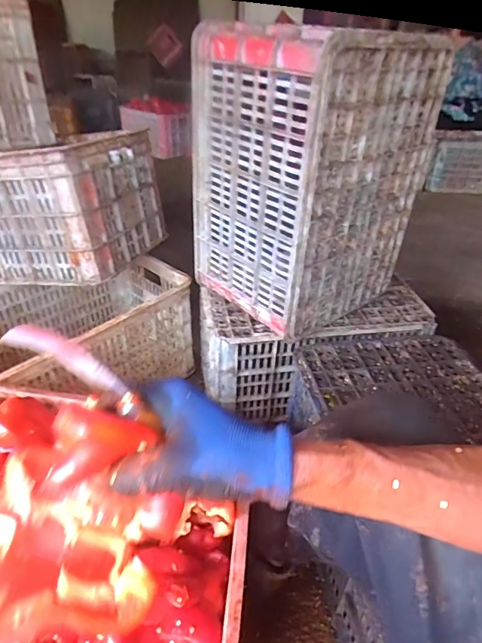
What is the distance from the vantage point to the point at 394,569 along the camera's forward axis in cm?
37.7

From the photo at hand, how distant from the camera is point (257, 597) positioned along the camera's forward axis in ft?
2.450

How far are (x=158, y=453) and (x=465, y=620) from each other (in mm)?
279

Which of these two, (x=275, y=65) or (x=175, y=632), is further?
(x=275, y=65)

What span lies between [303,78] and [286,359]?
542mm

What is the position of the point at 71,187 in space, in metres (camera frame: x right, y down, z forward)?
(-0.321, -0.254, 0.799)

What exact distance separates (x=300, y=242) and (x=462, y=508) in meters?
0.483

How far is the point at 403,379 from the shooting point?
2.553ft

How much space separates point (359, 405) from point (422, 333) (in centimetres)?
55.1

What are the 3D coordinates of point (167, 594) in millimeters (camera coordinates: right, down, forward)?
(-76, 281, 436)

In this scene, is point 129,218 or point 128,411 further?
point 129,218

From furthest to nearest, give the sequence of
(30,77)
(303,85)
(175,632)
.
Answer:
(30,77) > (303,85) > (175,632)

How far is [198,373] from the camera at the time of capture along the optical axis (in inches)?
47.48

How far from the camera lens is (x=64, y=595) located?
0.276 metres

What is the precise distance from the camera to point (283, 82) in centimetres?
61.8

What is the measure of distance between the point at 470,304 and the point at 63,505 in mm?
1646

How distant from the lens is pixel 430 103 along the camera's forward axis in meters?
0.771

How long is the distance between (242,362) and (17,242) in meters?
0.554

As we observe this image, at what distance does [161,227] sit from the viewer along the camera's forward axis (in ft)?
3.855

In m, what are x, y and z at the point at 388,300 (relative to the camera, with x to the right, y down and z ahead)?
(0.351, -0.049, 1.008)

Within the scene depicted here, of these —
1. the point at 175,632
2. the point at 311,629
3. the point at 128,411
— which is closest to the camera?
the point at 128,411

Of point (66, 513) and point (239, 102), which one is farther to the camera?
point (239, 102)

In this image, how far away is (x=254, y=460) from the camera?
0.283 m
